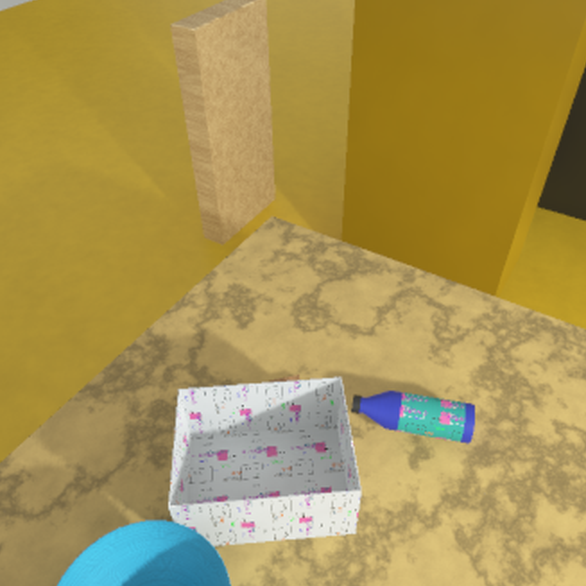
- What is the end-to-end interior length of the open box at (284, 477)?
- 0.24 m
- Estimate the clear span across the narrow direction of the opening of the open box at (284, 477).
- 0.18 m
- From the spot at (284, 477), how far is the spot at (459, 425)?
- 0.28 m
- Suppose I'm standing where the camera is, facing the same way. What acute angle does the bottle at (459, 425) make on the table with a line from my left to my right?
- 13°
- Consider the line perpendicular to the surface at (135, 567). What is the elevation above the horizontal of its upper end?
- 28°
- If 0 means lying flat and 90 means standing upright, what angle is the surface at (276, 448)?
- 0°
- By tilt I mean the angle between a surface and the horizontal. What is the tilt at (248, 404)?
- 90°
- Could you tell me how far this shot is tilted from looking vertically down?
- 47°
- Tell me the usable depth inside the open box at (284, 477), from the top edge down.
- 0.13 m
